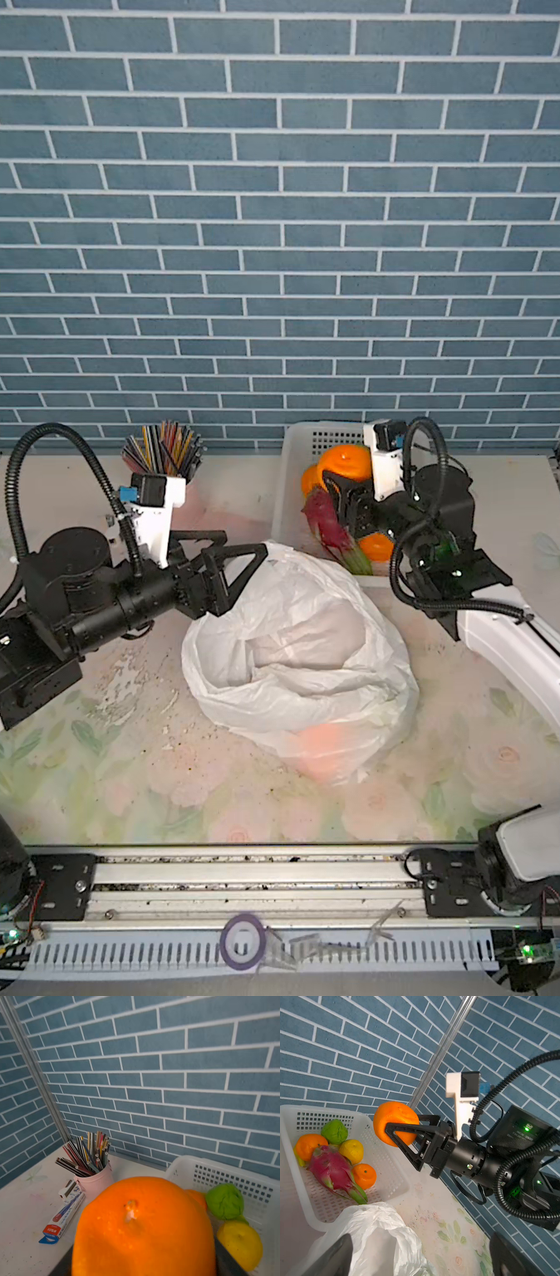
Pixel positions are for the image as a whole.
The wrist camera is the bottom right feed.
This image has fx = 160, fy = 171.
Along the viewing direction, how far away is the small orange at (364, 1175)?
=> 45.6 cm
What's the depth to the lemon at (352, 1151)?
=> 47.8 cm
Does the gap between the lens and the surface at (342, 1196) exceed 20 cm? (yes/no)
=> yes
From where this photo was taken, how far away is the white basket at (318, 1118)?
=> 48.7 cm
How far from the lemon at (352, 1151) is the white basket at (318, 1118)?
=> 14.1 cm
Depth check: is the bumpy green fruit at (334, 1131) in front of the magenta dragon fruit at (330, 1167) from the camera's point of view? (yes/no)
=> no
